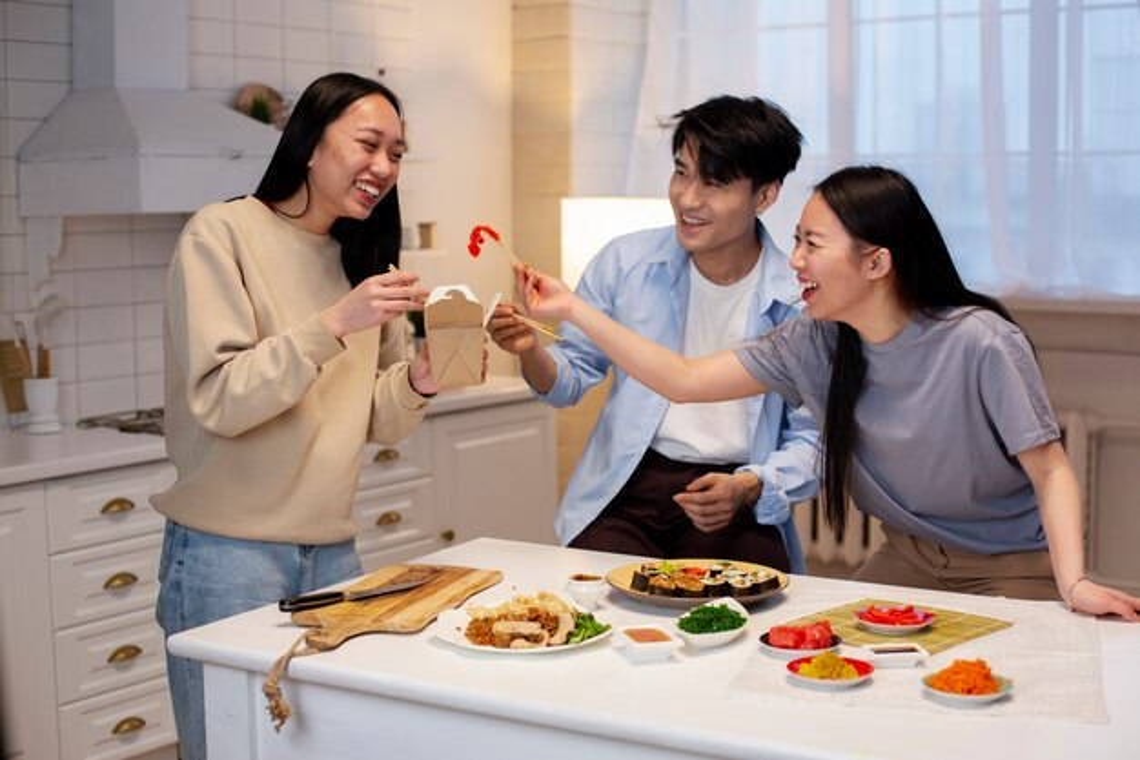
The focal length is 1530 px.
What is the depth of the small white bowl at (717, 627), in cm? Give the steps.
Edge pixels: (680, 638), (747, 611)
True size ≈ 10.1 cm
Size in pixels = sqrt((747 - 680)^2 + (638 - 611)^2) = 72 px
Distance from the camera = focal length * true size / size in pixels = 1530 * 10.1 / 72 = 214.6 cm
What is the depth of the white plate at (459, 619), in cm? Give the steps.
Edge pixels: (434, 626), (604, 640)
True size ≈ 24.7 cm
Size in pixels = sqrt((604 - 434)^2 + (640 - 626)^2) = 171 px
Distance from the camera = focal length * true size / size in pixels = 1530 * 24.7 / 171 = 221.0 cm
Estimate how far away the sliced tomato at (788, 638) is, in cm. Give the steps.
Edge pixels: (766, 636), (804, 638)
True size ≈ 5.4 cm
Size in pixels = sqrt((804 - 766)^2 + (638 - 636)^2) = 38 px
Distance from the camera = focal length * true size / size in pixels = 1530 * 5.4 / 38 = 217.4 cm
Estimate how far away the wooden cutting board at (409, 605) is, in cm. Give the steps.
Edge pixels: (289, 620), (502, 578)
True size ≈ 33.7 cm
Size in pixels = sqrt((502 - 289)^2 + (620 - 578)^2) = 217 px
Distance from the camera = focal length * true size / size in pixels = 1530 * 33.7 / 217 = 237.6 cm
